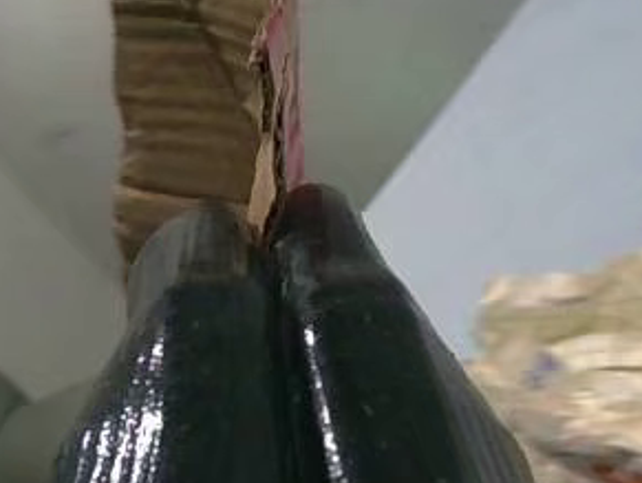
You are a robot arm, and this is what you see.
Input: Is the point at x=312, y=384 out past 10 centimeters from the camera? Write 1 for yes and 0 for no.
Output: 0
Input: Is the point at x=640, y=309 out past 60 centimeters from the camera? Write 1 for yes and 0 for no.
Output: 0
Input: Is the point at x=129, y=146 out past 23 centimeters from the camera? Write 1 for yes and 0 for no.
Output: 0
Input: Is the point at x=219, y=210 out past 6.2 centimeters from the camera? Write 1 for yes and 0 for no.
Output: 1
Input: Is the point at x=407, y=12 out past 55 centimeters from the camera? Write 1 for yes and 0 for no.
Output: 1
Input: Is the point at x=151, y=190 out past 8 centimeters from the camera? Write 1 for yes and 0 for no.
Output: 1
